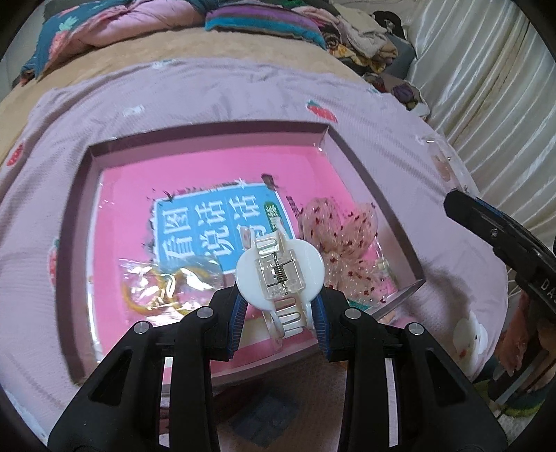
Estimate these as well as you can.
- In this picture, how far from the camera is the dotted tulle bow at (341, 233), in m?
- 0.181 metres
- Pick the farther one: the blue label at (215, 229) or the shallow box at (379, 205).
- the shallow box
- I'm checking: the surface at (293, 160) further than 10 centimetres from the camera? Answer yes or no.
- yes
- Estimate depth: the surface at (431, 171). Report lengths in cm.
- 33.9 centimetres
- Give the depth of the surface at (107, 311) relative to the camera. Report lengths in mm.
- 119 millimetres
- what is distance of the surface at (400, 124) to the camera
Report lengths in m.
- 0.429 metres
